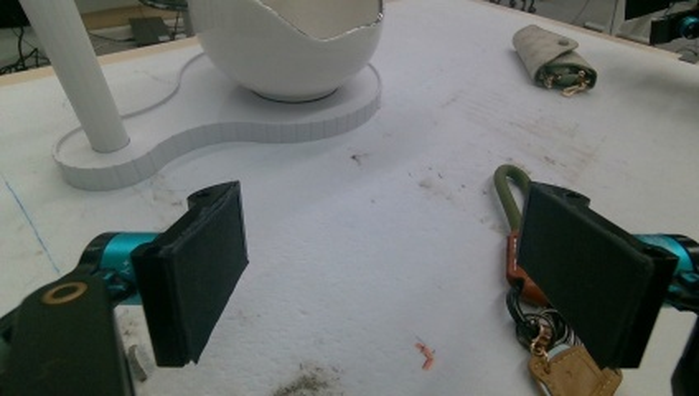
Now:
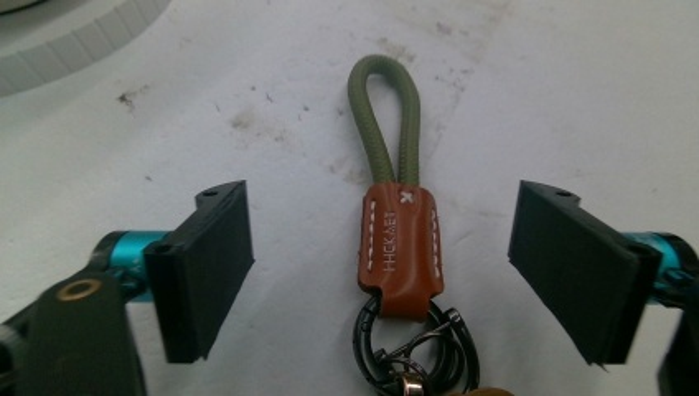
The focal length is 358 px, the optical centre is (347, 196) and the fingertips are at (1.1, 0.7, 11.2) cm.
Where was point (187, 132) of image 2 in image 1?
[393, 183]
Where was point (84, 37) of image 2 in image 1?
[339, 121]
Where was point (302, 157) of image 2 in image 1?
[463, 211]
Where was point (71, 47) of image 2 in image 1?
[332, 125]
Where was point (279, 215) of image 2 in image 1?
[451, 237]
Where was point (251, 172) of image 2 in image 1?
[433, 212]
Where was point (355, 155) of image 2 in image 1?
[496, 217]
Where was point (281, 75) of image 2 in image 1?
[446, 165]
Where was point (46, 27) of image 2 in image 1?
[319, 113]
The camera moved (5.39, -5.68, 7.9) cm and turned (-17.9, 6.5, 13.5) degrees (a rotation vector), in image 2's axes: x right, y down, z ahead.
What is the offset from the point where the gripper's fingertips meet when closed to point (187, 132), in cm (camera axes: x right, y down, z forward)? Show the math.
Match in image 1: (393, 183)
Lens distortion: small
With the camera's turn undone = (393, 183) rotated by (17.9, -6.5, -13.5) degrees = (336, 61)
Shift in x = 336 - 187 = 149 px
Pixels from centre = 336 - 347 = -11 px
Depth = (focal length × move right - pixels from centre × move ahead) / shift = (358 × 5.39 - (-11) × 7.9) / 149 = (1929.62 - (-86.9)) / 149 = 2016.52 / 149 = 13.5 cm
Right of the camera = (x - centre x) × depth / focal length = (187 - 347) × 13.5 / 358 = -6.0 cm
Down from the camera = (y - centre y) × depth / focal length = (132 - 196) × 13.5 / 358 = -2.4 cm
Offset = (right, down, depth) - fingertips = (-6.0, -2.4, 13.5) - (1.1, 0.7, 11.2) = (-7.1, -3.1, 2.3) cm
Between the fingers? no
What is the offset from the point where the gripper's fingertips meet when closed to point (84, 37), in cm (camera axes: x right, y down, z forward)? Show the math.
Match in image 1: (339, 121)
Lens distortion: small
With the camera's turn undone = (339, 121) rotated by (17.9, -6.5, -13.5) degrees = (260, 1)
Shift in x = 260 - 84 = 176 px
Pixels from centre = 260 - 347 = -87 px
Depth = (focal length × move right - pixels from centre × move ahead) / shift = (358 × 5.39 - (-87) × 7.9) / 176 = (1929.62 - (-687.3)) / 176 = 2616.92 / 176 = 14.9 cm
Right of the camera ≈ -11.1 cm
Down from the camera ≈ -6.7 cm
Offset = (right, down, depth) - fingertips = (-11.1, -6.7, 14.9) - (1.1, 0.7, 11.2) = (-12.2, -7.4, 3.7) cm
Between the fingers? no
